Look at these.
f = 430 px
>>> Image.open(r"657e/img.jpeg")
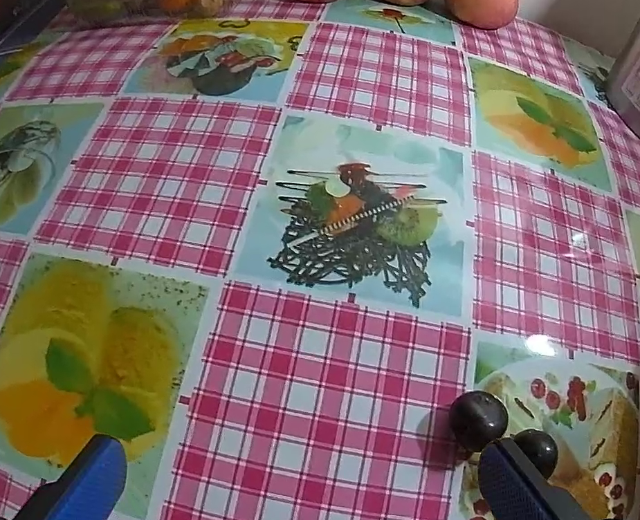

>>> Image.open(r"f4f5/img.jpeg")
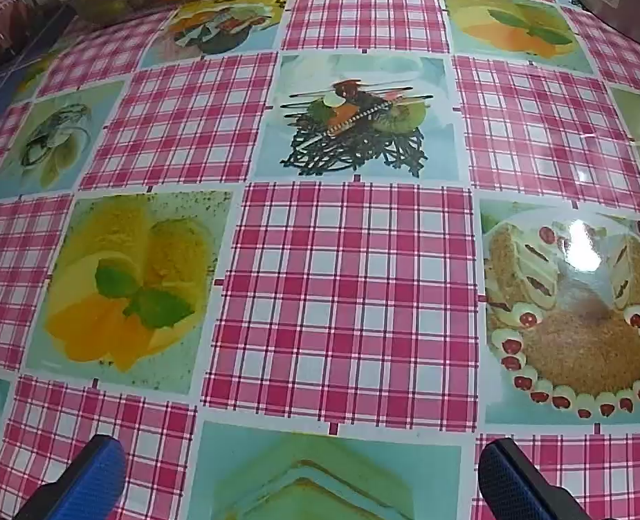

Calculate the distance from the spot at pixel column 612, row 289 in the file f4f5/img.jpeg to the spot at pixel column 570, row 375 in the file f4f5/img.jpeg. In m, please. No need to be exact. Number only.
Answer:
0.05
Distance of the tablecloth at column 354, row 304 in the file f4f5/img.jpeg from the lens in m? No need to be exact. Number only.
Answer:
0.19
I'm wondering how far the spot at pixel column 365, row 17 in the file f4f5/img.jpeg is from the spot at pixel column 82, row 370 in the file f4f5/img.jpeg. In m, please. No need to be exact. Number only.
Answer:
0.31
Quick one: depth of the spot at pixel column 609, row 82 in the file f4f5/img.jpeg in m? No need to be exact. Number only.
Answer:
0.25
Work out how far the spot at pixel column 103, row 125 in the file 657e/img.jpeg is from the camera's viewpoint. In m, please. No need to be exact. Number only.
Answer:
0.25
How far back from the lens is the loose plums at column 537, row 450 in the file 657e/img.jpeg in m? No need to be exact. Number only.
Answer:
0.15
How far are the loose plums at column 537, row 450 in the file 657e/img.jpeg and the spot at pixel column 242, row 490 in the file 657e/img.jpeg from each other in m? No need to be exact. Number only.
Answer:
0.12
